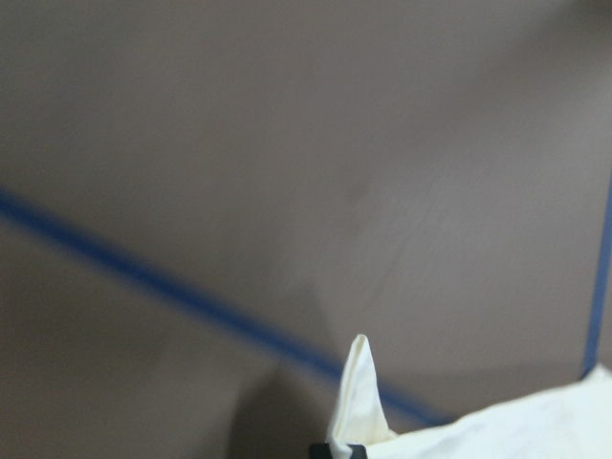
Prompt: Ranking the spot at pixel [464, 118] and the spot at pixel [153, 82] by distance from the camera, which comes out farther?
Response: The spot at pixel [464, 118]

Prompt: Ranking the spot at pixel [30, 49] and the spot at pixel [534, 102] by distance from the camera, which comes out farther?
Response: The spot at pixel [534, 102]

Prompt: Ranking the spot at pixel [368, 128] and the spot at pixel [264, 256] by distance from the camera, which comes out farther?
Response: The spot at pixel [368, 128]

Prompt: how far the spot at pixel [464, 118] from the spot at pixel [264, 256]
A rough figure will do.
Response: 15 cm

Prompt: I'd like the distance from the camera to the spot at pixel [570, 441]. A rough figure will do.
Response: 24 cm

